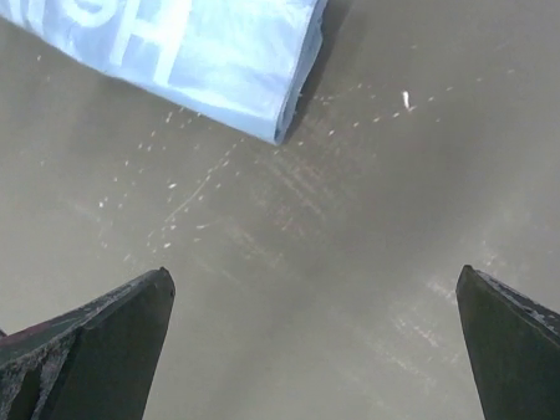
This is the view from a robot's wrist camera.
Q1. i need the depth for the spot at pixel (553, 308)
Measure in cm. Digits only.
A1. 27.5

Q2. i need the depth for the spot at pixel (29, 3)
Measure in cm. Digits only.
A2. 33.2

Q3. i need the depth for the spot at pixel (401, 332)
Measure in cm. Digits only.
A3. 30.3

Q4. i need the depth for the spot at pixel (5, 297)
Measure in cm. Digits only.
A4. 38.6

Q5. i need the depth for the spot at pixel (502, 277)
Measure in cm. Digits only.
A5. 28.2

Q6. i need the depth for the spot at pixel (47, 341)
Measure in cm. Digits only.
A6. 9.3

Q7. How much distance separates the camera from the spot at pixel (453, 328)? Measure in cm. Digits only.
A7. 29.3

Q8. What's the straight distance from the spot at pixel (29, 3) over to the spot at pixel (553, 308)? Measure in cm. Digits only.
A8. 38.3

